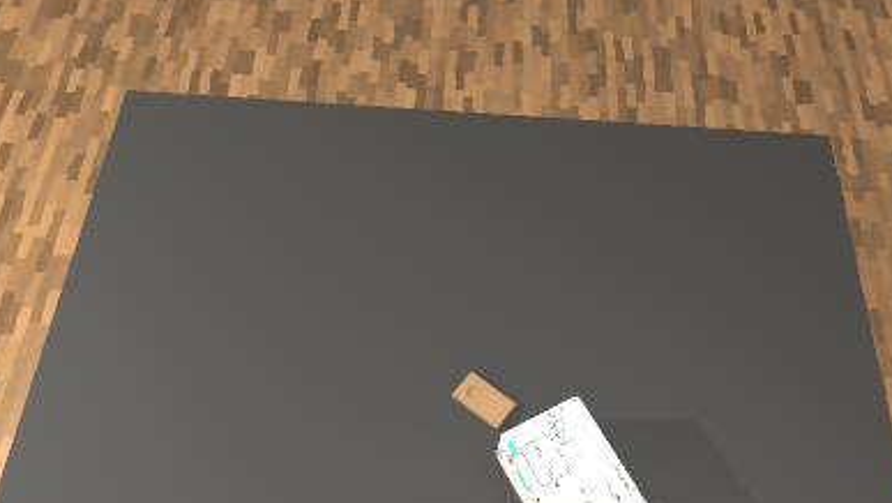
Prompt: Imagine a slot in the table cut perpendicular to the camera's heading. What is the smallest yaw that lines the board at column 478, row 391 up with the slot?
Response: 38 degrees

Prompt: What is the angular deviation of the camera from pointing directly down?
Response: 31 degrees

